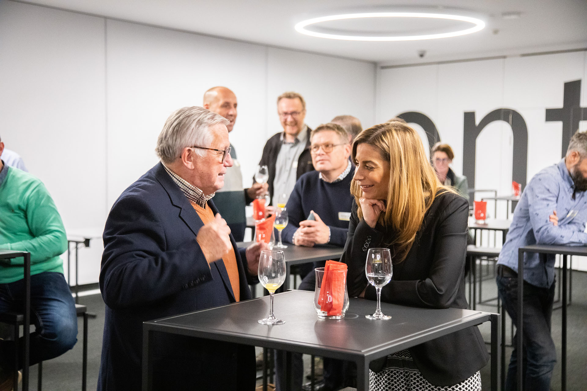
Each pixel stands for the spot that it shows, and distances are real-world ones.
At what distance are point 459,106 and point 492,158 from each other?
971 mm

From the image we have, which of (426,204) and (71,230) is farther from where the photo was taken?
(71,230)

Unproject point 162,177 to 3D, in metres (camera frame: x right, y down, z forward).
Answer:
(-0.43, -0.06, 2.01)

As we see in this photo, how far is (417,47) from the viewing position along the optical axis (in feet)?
28.2

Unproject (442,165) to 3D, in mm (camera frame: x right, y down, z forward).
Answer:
(1510, -307, 6172)

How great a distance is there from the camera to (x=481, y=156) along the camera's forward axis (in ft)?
29.6

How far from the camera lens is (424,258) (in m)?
2.03

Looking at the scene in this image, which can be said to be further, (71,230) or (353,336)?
(71,230)

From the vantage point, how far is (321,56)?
30.0 feet

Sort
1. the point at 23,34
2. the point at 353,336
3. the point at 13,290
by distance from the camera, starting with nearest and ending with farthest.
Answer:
the point at 353,336 → the point at 13,290 → the point at 23,34

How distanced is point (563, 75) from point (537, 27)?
1351 millimetres

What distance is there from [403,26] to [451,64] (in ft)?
7.75

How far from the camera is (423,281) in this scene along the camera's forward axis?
75.4 inches

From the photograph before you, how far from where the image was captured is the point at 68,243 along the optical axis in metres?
4.77

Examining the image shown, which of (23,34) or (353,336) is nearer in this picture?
(353,336)

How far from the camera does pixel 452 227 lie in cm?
199

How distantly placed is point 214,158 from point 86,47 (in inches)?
191

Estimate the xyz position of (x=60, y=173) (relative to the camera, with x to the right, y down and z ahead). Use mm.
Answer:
(-2347, -220, 6156)

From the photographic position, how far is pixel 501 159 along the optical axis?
880 centimetres

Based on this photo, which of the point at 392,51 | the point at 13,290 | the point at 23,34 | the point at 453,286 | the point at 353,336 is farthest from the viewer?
the point at 392,51

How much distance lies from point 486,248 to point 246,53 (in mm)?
4737

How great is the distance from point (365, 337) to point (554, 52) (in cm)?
788

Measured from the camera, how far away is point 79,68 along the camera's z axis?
6242 millimetres
